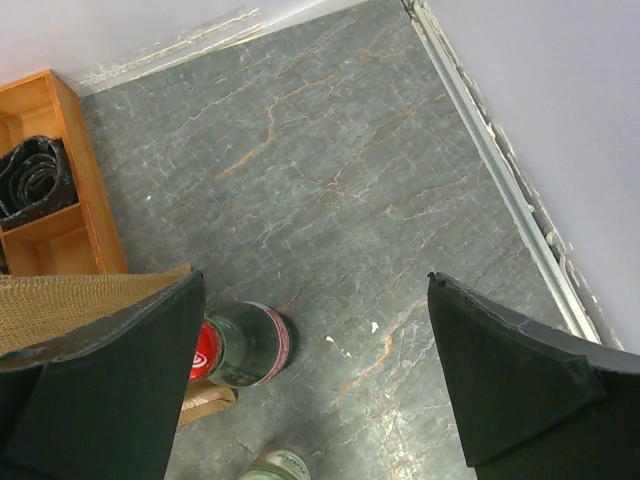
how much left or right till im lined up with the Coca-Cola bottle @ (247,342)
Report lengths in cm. left: 3.8
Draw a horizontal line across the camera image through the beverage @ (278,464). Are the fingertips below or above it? above
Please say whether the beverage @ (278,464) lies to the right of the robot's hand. no
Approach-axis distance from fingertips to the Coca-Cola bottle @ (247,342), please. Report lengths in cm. 1.0
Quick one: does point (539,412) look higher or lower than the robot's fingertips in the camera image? lower
